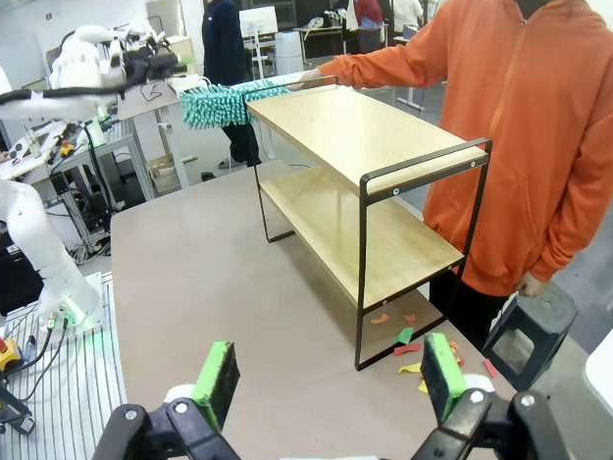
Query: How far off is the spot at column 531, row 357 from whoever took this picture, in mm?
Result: 1081 millimetres.
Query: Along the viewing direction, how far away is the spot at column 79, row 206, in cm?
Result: 214.0 centimetres.
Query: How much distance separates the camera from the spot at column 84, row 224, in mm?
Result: 2140 millimetres.
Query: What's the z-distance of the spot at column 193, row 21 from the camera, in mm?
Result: 5018 millimetres.
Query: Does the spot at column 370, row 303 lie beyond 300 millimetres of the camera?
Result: Yep.
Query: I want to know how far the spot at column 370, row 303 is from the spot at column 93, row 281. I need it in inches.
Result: 35.4 inches.
